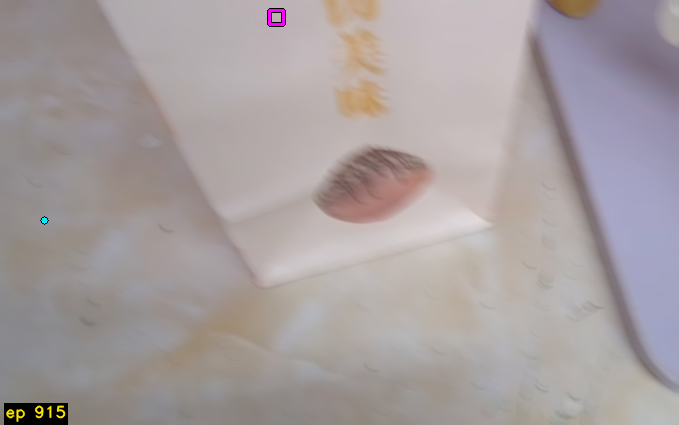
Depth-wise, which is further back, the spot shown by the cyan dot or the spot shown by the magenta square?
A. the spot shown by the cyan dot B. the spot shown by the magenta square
A. the spot shown by the cyan dot

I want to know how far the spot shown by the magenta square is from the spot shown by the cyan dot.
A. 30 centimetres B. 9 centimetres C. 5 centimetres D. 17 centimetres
D. 17 centimetres

